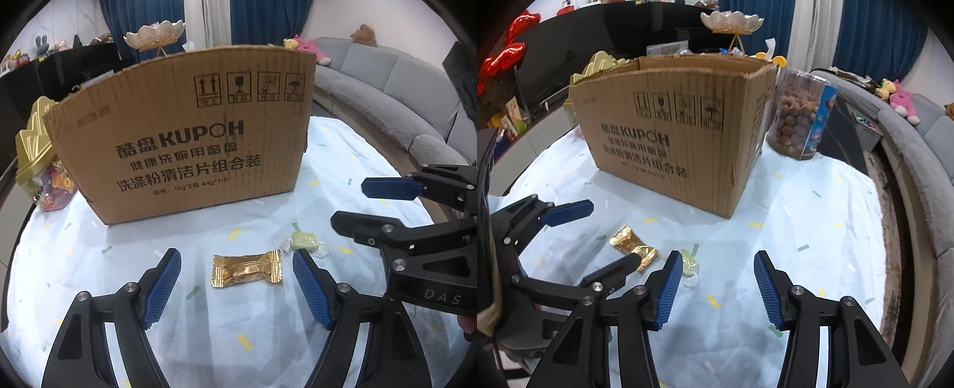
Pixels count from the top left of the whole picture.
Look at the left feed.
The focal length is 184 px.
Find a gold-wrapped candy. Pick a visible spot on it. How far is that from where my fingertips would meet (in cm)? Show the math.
Where the fingertips would meet: at (236, 251), depth ≈ 13.1 cm
Gold-wrapped candy: at (246, 268), depth ≈ 14.4 cm
Forward = object depth − fingertip depth = 14.4 − 13.1 = 1.3 cm
Right of the fingertips ≈ 0.8 cm
Down from the fingertips ≈ 1.9 cm
Straight-line distance = √(forward² + right² + down²) = √(1.3² + 0.8² + 1.9²) = 2.4 cm
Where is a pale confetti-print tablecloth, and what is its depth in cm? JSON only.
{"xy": [89, 268], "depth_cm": 14.5}
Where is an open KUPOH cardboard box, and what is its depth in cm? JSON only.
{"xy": [181, 141], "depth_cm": 13.0}
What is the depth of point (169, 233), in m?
0.18
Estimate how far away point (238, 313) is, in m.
0.12
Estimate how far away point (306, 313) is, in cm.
11.9
